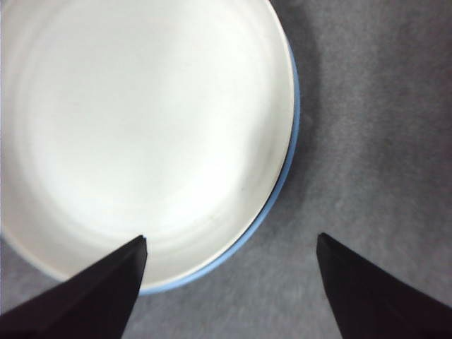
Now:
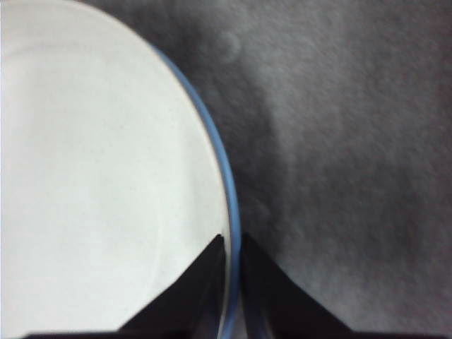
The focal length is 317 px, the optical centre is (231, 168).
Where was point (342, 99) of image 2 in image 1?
[382, 42]
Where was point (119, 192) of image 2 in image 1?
[191, 99]
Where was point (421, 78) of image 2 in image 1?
[441, 31]
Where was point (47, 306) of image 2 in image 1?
[118, 189]
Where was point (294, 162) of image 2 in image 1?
[339, 86]
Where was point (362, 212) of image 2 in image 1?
[386, 125]
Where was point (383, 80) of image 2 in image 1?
[414, 30]
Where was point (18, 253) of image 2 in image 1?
[94, 144]
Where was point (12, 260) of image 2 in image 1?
[87, 151]
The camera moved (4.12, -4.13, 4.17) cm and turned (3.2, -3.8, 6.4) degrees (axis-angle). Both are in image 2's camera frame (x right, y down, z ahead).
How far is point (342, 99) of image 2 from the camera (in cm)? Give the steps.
Match in image 1: (382, 42)
Lens distortion: small
Without the rotation = (382, 42) rotated by (-3.2, 3.8, -6.4) degrees = (390, 41)
Shift in y = 41 - 99 = -58 px
Pixels from centre = 41 - 168 = -127 px
Depth = (focal length * move down - pixels from centre * move ahead) / shift = (317 * (-4.13) - (-127) * 4.17) / (-58) = (-1309.21 - (-529.59)) / (-58) = -779.62 / (-58) = 13.4 cm
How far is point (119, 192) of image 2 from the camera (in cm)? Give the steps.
Match in image 1: (191, 99)
Lens distortion: small
Without the rotation = (191, 99) rotated by (-3.2, 3.8, -6.4) degrees = (206, 121)
Shift in x = 206 - 119 = 87 px
Pixels from centre = 206 - 231 = -25 px
Depth = (focal length * move right - pixels from centre * move ahead) / shift = (317 * 4.12 - (-25) * 4.17) / 87 = (1306.04 - (-104.25)) / 87 = 1410.29 / 87 = 16.2 cm
